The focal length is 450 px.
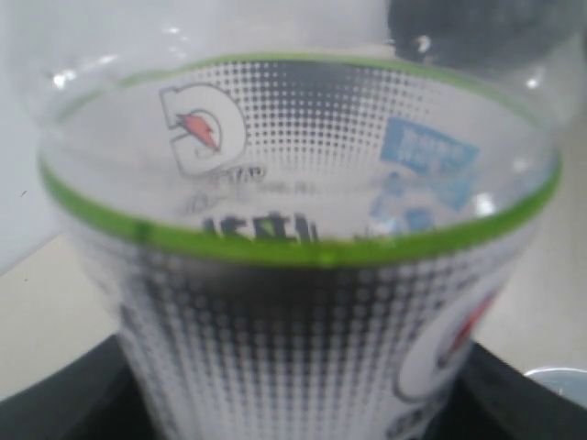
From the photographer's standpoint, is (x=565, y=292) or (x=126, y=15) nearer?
(x=565, y=292)

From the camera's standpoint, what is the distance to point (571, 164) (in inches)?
12.19

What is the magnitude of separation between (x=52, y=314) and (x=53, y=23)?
8.61 inches

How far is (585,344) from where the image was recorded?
18.9 centimetres

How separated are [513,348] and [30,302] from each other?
0.28 metres

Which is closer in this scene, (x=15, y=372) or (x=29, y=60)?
(x=15, y=372)

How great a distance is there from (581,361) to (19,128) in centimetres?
36.9

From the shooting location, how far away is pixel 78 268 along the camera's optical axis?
31.4cm

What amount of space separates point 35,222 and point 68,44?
0.463 feet

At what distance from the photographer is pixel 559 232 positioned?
0.25 m

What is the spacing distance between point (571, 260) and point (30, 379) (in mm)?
279

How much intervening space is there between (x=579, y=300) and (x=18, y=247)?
363mm

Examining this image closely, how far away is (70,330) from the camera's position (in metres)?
0.26

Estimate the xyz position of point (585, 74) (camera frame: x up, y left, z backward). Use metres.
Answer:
(0.123, -0.289, -0.448)

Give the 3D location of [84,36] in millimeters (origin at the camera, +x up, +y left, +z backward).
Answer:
(131, 166, -366)

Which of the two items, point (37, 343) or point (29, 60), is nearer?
point (37, 343)

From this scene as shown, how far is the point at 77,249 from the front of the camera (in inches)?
13.26

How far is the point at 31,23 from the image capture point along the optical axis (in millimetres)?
333

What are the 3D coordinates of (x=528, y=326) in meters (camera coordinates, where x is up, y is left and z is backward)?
(-0.056, -0.105, -0.202)

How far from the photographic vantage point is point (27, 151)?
341 millimetres

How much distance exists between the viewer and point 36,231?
1.166 feet
